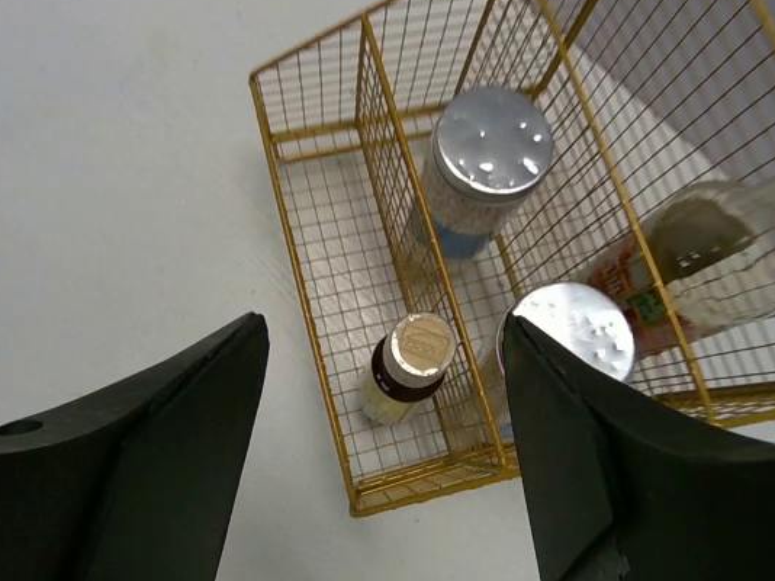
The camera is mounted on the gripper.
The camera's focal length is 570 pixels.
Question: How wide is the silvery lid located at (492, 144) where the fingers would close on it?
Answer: approx. 5.7 centimeters

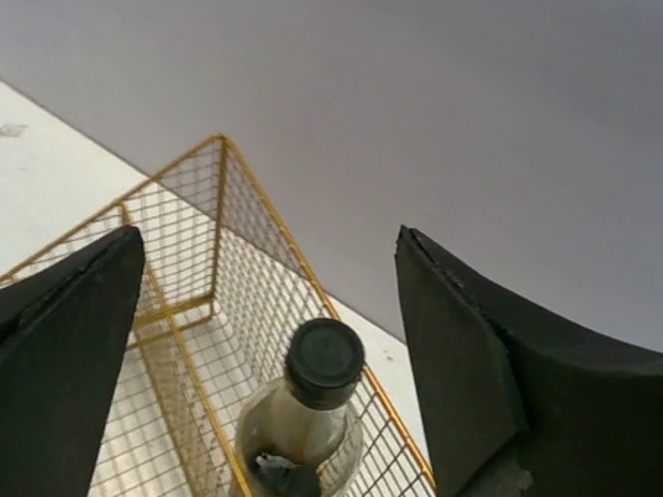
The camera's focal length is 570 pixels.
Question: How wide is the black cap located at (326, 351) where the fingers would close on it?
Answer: approx. 3.0 centimeters

